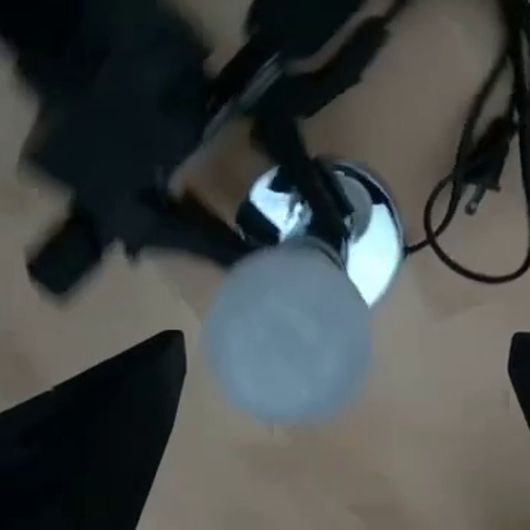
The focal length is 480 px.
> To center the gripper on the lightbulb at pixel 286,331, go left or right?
Left.
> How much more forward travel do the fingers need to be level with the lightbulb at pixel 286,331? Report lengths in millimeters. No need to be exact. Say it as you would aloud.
Forty-two millimetres.
